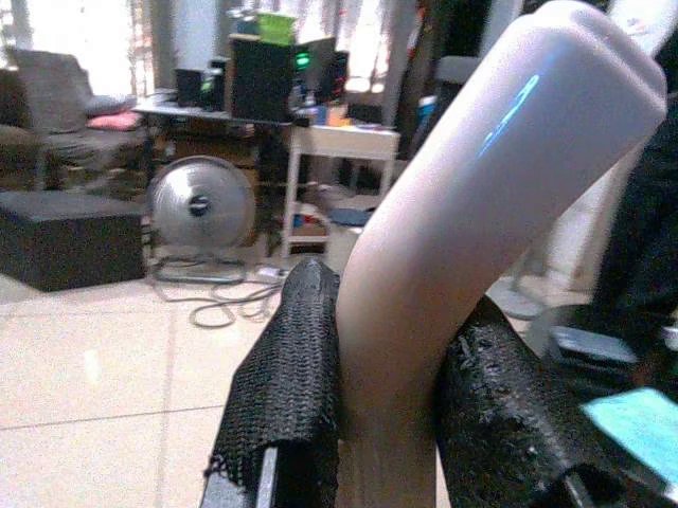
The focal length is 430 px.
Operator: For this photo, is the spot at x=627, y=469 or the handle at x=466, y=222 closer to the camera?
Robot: The handle at x=466, y=222
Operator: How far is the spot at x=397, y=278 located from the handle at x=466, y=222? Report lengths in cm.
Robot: Around 1.3 centimetres
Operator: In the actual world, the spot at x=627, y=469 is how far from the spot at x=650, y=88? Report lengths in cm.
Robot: Around 76.1 centimetres
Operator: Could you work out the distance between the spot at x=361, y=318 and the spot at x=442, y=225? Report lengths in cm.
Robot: Around 1.9 centimetres
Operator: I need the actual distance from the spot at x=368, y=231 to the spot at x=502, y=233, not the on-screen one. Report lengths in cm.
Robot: Around 2.1 centimetres
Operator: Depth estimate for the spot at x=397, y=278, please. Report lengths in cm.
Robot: Around 6.4 centimetres
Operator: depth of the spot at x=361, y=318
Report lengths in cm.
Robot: Around 6.8 centimetres
